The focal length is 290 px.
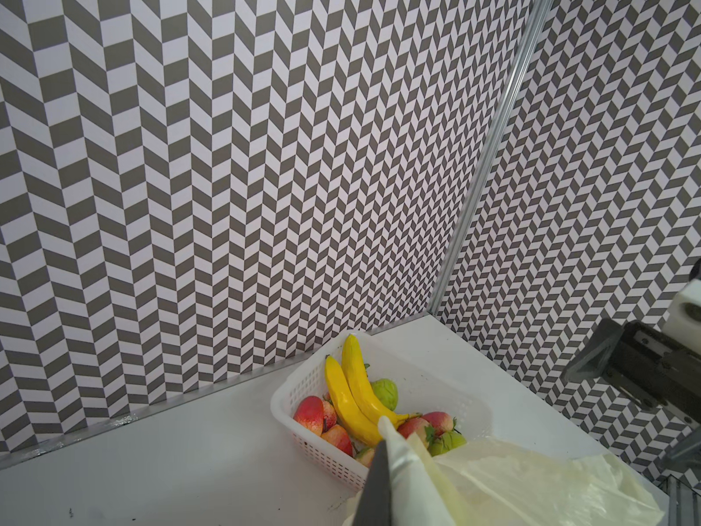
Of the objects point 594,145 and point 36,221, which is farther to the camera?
point 594,145

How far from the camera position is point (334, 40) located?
0.48 metres

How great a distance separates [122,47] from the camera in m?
0.37

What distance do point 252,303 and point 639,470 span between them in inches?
38.31

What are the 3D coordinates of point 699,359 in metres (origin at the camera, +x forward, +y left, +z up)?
(0.216, -0.307, -0.077)

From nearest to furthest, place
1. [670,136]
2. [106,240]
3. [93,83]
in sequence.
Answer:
[93,83], [106,240], [670,136]

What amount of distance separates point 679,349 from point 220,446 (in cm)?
60.8

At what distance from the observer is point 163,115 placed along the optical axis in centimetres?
41.3

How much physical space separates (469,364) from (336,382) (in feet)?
1.43

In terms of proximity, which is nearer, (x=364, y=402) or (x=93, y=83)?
(x=93, y=83)

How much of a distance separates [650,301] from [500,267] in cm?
34.1

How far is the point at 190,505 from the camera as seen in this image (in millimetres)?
409

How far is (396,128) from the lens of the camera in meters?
0.62

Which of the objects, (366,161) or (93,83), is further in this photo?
(366,161)

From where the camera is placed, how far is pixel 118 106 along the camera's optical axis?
0.39 metres

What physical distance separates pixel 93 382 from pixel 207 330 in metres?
0.16

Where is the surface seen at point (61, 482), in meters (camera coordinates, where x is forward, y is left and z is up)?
(0.418, 0.378, -0.272)

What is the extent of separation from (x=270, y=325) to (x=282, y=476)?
27.0 cm

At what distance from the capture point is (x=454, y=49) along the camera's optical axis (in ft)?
2.03

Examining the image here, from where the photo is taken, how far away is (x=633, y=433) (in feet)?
1.99

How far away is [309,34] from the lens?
1.510 feet

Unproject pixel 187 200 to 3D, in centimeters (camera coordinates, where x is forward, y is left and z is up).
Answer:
(46.7, 23.0, 8.0)

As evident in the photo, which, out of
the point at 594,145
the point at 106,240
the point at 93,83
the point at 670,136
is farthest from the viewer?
the point at 594,145
